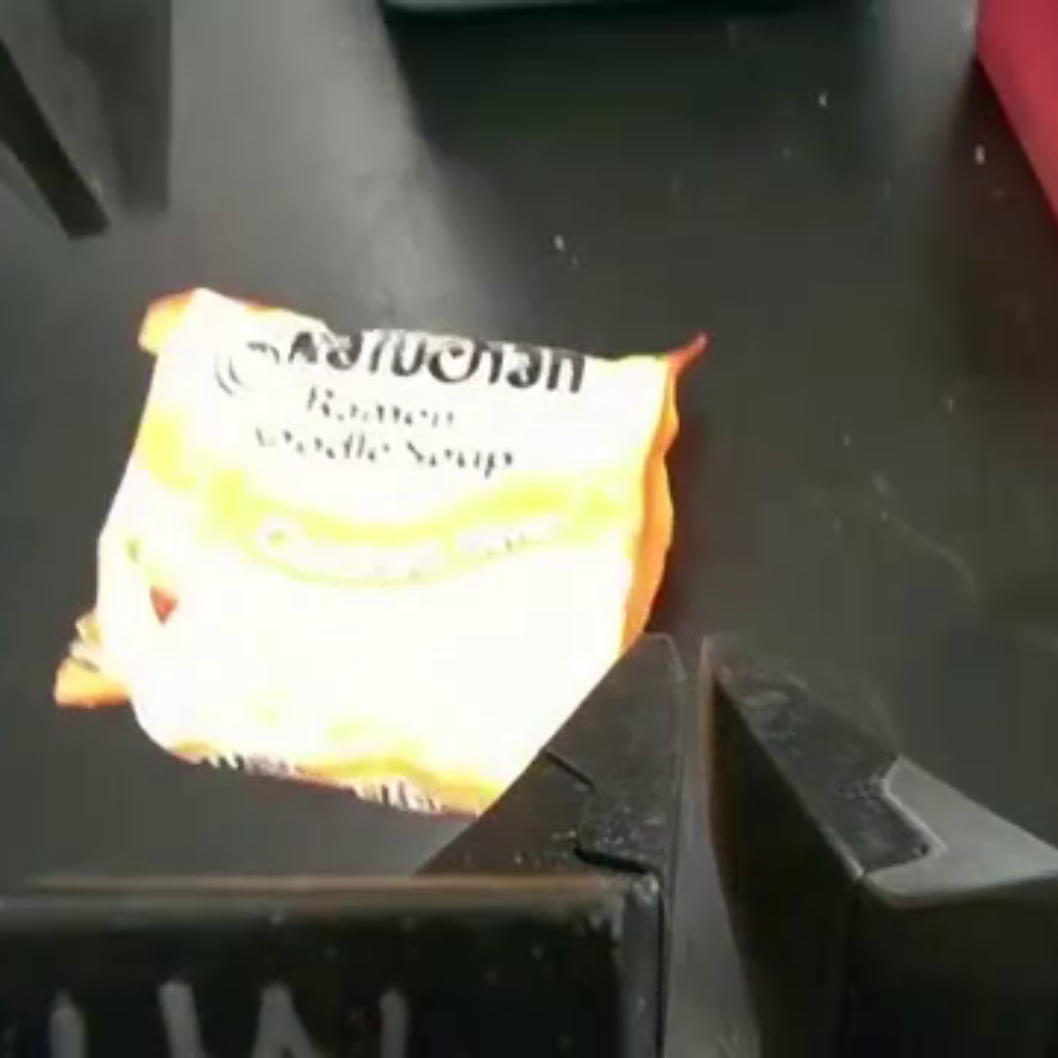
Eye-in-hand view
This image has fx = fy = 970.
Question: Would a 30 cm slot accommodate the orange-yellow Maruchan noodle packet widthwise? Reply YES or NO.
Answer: YES

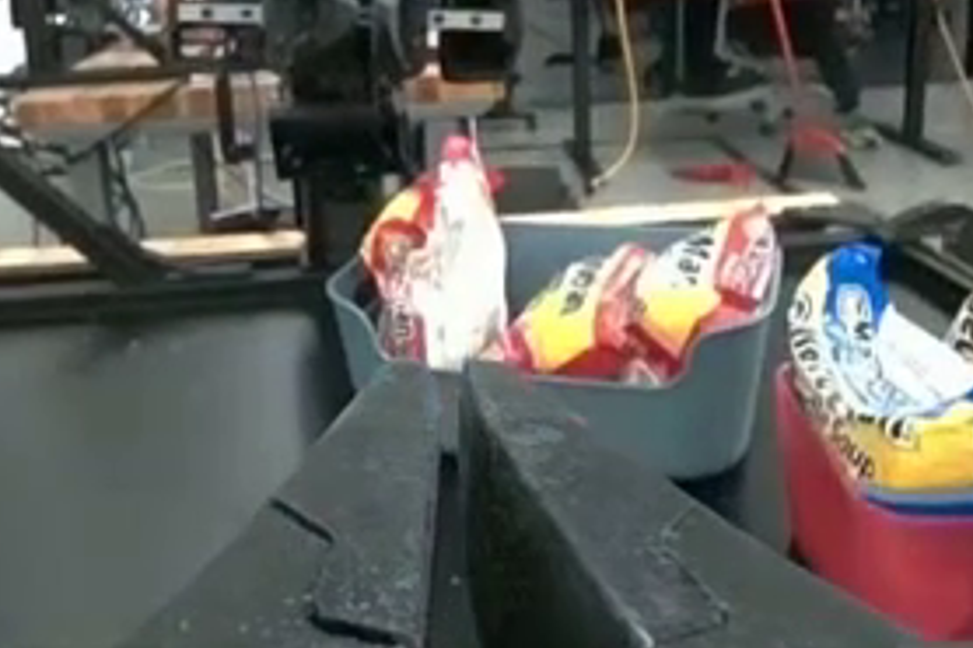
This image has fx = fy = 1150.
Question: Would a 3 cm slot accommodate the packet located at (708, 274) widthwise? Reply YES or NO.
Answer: NO

